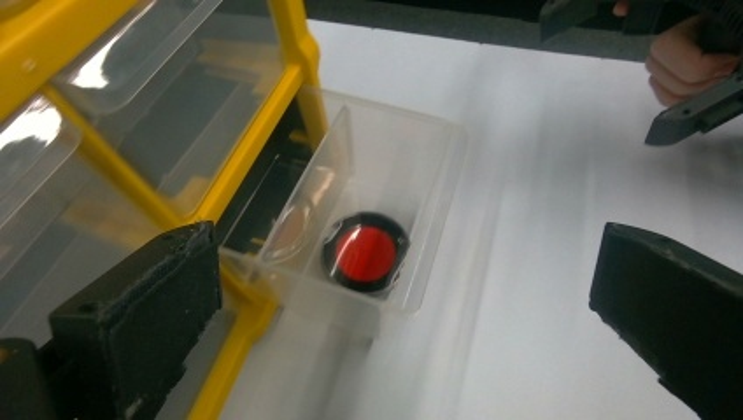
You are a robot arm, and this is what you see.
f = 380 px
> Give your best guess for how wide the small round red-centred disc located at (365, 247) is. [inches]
1.6 in
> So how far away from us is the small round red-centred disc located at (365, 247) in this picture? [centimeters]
Around 26.4 cm.
